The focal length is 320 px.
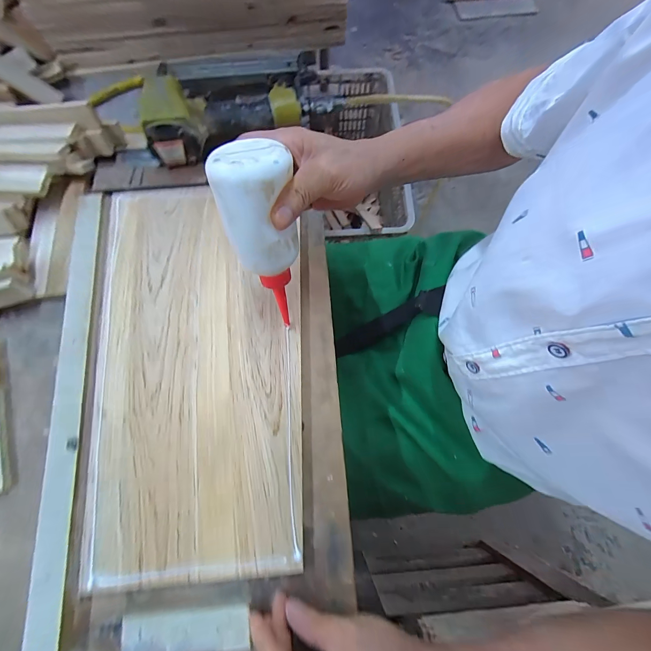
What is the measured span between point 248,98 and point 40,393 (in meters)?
0.476

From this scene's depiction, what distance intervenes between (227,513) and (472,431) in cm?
25.1

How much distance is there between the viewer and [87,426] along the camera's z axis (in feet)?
1.043

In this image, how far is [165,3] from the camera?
1.407 ft

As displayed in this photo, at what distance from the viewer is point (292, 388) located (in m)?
0.334

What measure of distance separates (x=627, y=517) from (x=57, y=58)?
85.7cm

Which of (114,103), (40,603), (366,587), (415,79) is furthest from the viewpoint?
(415,79)

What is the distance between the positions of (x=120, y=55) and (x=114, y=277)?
0.366m

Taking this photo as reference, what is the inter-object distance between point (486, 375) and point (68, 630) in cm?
41.0

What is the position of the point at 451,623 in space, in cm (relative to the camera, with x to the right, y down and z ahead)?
(17.8, 42.2, 44.9)

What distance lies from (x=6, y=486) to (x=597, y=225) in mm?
522

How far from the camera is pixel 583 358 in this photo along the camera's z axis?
0.194 metres

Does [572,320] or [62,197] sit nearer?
[572,320]

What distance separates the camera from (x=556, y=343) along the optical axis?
20.1 cm

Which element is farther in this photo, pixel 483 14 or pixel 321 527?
pixel 483 14

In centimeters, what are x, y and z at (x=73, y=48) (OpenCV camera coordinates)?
(-36.5, -40.0, 46.0)

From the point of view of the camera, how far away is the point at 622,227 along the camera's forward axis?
16.5 cm

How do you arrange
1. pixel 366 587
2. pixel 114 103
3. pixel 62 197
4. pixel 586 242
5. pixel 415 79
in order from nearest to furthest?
pixel 586 242 → pixel 62 197 → pixel 114 103 → pixel 366 587 → pixel 415 79

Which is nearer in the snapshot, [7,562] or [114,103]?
[7,562]

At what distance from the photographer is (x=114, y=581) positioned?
0.277m

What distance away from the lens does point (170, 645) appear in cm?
25.9

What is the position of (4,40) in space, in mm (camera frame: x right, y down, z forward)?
(-443, -394, 439)

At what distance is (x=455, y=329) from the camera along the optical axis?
288mm
